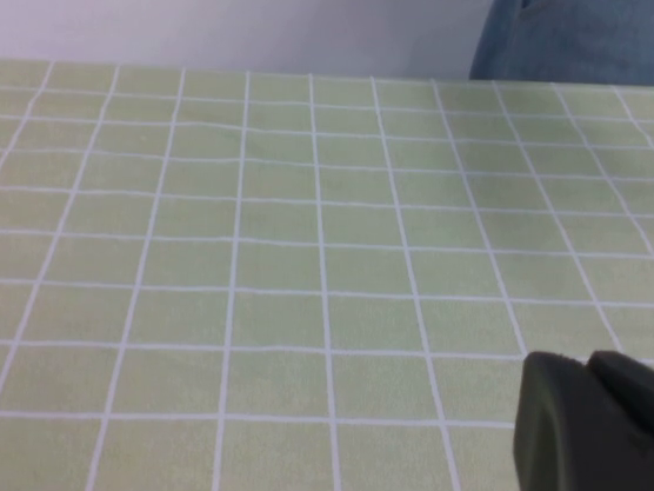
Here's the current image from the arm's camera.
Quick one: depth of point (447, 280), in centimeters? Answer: roughly 39.4 cm
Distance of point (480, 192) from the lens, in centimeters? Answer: roughly 46.1 cm
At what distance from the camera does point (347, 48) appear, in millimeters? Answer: roughly 664 mm
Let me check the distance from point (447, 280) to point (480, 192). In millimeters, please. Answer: roughly 91 mm
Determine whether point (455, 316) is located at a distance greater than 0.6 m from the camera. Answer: no
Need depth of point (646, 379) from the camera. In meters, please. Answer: roughly 0.099 m
